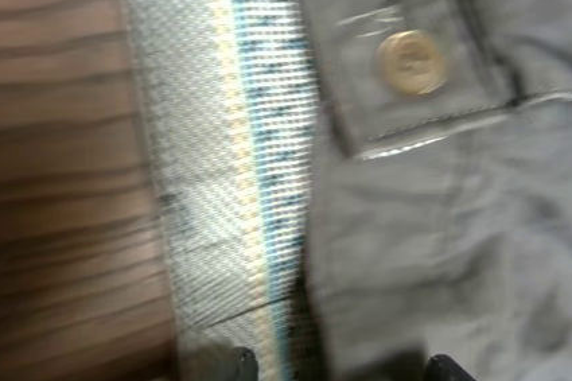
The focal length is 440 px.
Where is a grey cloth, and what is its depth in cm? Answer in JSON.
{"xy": [544, 248], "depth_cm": 13.9}
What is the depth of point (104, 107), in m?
0.089
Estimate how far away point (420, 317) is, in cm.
11.7
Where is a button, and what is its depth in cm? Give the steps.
Location: (412, 61)
Edge pixels: (397, 34), (426, 93)
Size in pixels = √((426 − 397)² + (93 − 34)²) = 66 px
Physical size ≈ 1.8 cm
Depth = focal length × physical size / size in pixels = 440 × 1.8 / 66 = 12.0 cm
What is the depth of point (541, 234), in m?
0.139
